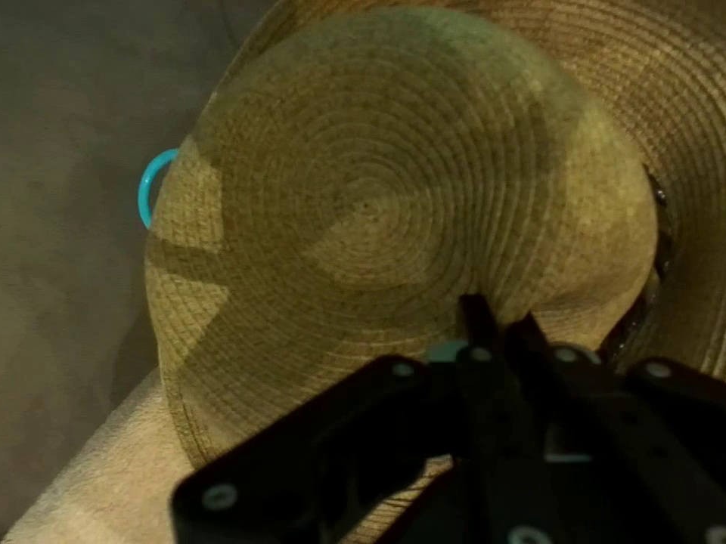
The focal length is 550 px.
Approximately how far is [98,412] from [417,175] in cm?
134.2

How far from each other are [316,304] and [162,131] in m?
1.17

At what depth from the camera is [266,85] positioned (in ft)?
0.58

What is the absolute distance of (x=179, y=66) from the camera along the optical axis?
1.21 m

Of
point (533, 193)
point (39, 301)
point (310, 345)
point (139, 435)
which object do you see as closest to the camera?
point (533, 193)

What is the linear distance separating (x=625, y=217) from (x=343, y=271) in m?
0.09

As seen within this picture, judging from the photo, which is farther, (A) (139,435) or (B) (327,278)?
(A) (139,435)

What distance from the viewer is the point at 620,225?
152 millimetres

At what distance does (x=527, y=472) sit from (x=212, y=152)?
0.482 ft

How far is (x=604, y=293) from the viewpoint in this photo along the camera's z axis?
0.16 m

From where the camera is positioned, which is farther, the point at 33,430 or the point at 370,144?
the point at 33,430

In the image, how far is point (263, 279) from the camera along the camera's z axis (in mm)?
198

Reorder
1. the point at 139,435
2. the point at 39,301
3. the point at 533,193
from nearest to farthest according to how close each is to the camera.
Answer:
the point at 533,193 → the point at 139,435 → the point at 39,301

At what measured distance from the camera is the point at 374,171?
180mm

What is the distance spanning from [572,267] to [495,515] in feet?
0.31

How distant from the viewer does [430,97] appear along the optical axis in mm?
164

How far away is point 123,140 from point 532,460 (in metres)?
1.34

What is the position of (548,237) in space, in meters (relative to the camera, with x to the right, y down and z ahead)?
(0.051, -0.009, 0.150)

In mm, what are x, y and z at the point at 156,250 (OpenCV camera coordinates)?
(-72, -8, 199)

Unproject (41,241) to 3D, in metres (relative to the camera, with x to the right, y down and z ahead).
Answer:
(-0.751, -0.072, 1.333)

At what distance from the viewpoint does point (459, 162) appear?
0.17 m

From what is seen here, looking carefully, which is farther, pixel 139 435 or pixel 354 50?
pixel 139 435

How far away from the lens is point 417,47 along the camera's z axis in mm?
162
